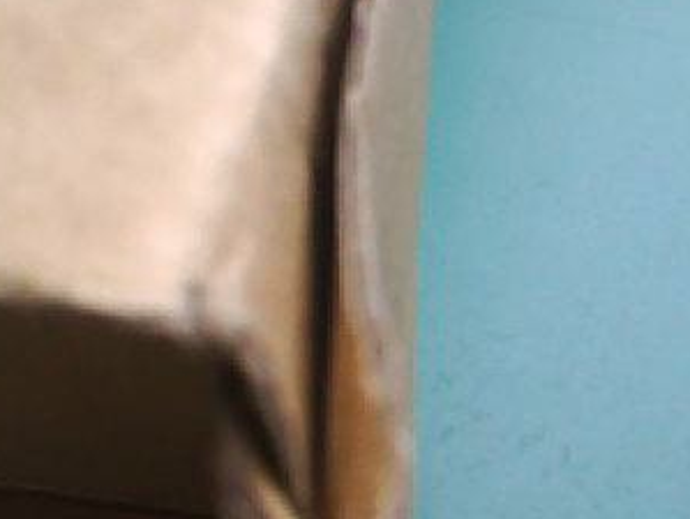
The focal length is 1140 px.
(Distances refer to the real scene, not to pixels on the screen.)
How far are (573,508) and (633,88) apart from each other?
173 millimetres

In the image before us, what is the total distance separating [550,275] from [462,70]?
99 mm

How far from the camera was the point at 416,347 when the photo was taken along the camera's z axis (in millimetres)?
335

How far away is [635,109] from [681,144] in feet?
0.070

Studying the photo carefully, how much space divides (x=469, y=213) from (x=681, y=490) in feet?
0.367

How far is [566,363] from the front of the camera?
13.13 inches

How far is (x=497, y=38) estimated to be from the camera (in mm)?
430

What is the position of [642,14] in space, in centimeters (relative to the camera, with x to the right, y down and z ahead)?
(11.1, -9.1, 44.1)

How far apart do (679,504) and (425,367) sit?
0.078m

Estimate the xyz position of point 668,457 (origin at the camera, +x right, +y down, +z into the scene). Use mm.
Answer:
(88, 54, 314)

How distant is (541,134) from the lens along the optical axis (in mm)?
397

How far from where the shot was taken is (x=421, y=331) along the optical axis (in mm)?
339

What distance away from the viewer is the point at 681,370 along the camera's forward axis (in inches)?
13.11

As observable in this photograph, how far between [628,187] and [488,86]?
65mm

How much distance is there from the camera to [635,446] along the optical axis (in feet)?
1.036

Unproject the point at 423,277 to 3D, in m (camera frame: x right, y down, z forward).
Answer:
(0.024, 0.006, 0.353)

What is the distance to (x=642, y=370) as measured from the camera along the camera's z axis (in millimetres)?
333

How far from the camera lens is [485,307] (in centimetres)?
34.6
